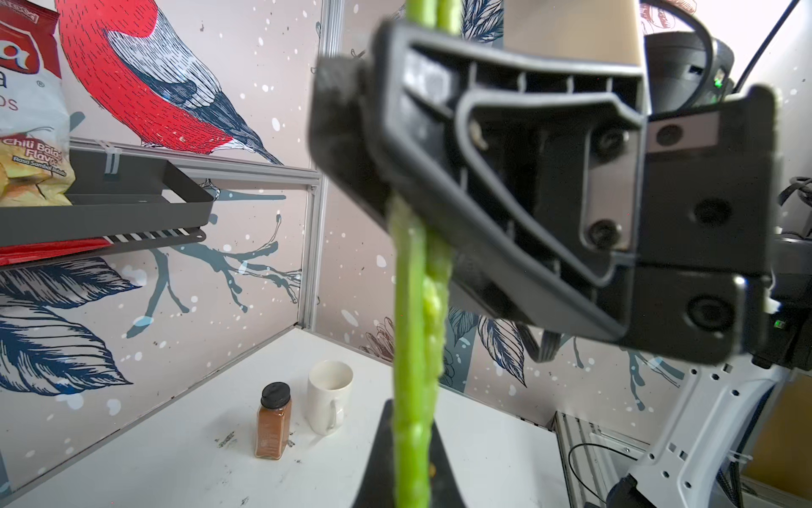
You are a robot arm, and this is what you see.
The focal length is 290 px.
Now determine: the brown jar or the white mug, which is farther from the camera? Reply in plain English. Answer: Ranking the brown jar and the white mug by depth, the farther comes out as the white mug.
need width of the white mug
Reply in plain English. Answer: Side to side, the width of the white mug is about 7.2 centimetres.
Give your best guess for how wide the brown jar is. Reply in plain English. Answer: Side to side, the width of the brown jar is about 4.8 centimetres.
